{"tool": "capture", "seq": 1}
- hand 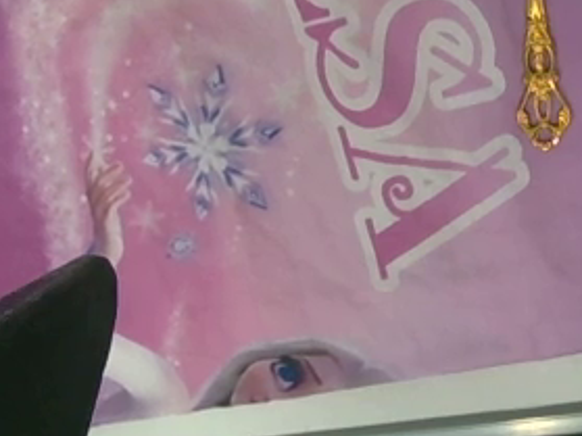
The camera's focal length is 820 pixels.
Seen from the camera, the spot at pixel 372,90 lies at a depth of 12.8 in.
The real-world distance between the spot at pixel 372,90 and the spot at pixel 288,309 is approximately 4.2 in.
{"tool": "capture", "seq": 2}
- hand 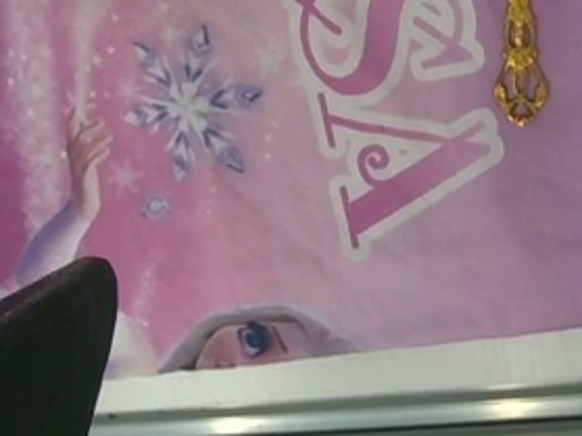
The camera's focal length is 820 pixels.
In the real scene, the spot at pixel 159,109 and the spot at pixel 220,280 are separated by 3.2 in, point to point.
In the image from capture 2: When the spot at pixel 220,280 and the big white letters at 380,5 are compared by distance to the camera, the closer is the big white letters at 380,5.
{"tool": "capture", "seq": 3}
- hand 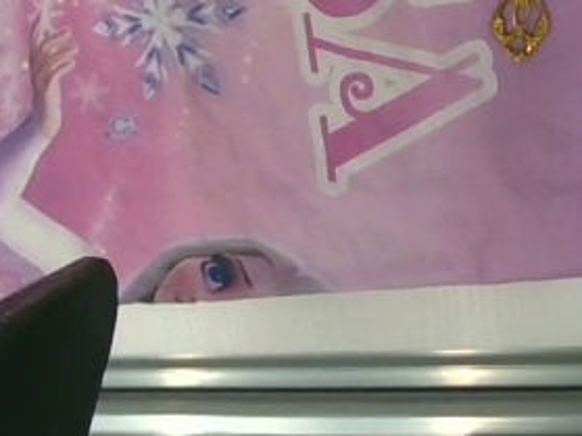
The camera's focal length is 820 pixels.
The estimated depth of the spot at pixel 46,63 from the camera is 14.1 in.
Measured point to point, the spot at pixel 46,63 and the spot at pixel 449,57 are 6.9 in apart.
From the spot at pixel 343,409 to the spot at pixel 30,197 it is 6.7 in.
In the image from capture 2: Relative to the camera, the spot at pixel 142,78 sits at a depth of 14.4 in.
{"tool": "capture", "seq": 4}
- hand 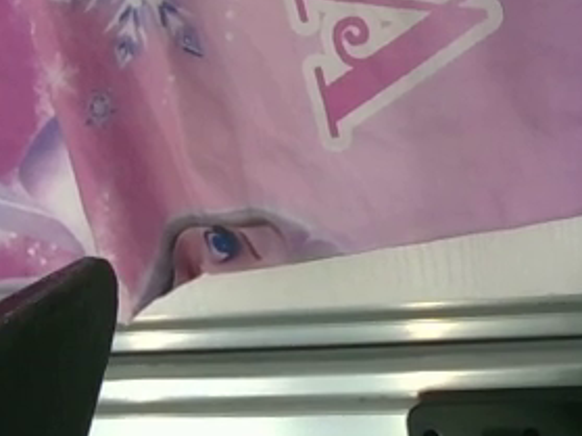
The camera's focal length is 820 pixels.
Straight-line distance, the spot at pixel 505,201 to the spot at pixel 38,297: 8.1 in.
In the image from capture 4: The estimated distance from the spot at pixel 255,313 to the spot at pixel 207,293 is 0.9 in.
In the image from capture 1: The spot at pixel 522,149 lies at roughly 12.4 in from the camera.
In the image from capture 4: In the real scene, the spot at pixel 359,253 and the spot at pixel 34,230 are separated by 5.5 in, point to point.
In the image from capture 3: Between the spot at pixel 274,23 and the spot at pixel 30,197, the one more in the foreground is the spot at pixel 274,23.
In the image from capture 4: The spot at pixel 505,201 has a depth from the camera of 11.5 in.
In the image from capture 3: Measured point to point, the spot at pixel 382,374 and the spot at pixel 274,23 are 6.0 in apart.
